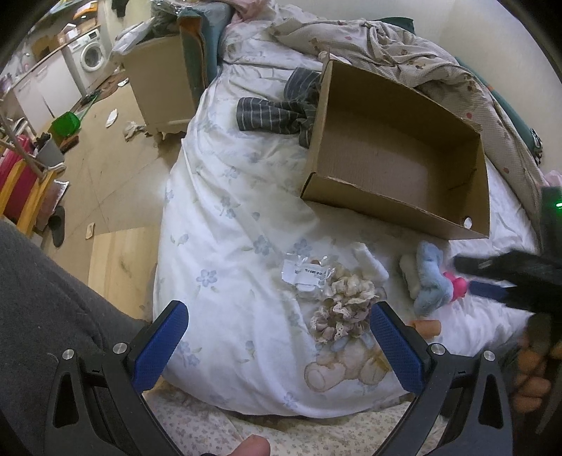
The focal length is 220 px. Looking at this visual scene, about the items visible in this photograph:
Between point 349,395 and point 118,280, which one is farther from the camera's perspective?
point 118,280

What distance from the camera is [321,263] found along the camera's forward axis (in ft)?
0.82

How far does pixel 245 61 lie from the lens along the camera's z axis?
1.504 ft

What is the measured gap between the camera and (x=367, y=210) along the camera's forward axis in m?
0.27

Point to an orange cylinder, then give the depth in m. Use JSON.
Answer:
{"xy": [427, 328], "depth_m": 0.215}

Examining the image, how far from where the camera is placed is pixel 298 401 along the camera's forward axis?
191 millimetres

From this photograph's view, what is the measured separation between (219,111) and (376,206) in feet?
1.11

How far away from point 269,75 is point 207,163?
37.0cm

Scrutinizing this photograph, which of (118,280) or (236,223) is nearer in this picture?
(236,223)

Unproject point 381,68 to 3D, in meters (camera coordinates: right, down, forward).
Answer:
(0.361, -0.598, 0.520)

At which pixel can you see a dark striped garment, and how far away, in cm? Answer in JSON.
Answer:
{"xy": [281, 112], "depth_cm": 33.3}

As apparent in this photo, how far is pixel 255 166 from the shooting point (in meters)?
0.30

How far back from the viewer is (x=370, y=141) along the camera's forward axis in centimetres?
30.6

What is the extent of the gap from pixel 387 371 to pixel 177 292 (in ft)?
0.88

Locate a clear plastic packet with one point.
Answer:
(306, 274)

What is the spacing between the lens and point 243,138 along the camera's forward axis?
326 millimetres

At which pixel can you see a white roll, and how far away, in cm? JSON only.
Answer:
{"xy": [372, 263], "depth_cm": 21.3}

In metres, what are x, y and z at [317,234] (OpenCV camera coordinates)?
(0.048, -0.006, 0.268)

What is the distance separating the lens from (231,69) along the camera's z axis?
45.2 centimetres

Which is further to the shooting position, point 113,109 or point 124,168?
point 113,109

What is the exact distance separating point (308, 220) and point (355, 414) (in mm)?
277

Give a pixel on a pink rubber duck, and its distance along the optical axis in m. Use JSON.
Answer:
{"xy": [455, 286], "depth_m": 0.225}

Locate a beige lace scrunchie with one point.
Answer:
(346,309)
